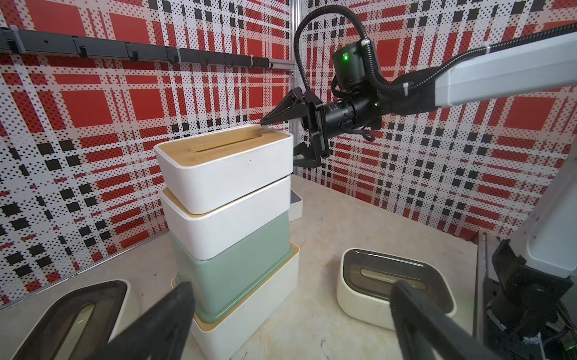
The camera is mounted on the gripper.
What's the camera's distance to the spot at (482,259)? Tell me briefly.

The spot at (482,259) lies at roughly 52.0 centimeters from the camera.

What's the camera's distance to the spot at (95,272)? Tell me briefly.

The spot at (95,272) lies at roughly 47.5 centimeters from the camera.

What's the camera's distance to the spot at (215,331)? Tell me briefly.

The spot at (215,331) lies at roughly 28.4 centimeters from the camera.

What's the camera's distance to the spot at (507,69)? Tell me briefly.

The spot at (507,69) lies at roughly 24.0 centimeters from the camera.

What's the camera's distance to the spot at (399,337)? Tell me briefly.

The spot at (399,337) lies at roughly 8.8 centimeters from the camera.

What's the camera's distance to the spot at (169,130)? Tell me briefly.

The spot at (169,130) lies at roughly 58.7 centimeters from the camera.

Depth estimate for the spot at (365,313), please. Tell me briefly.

The spot at (365,313) lies at roughly 36.9 centimeters from the camera.

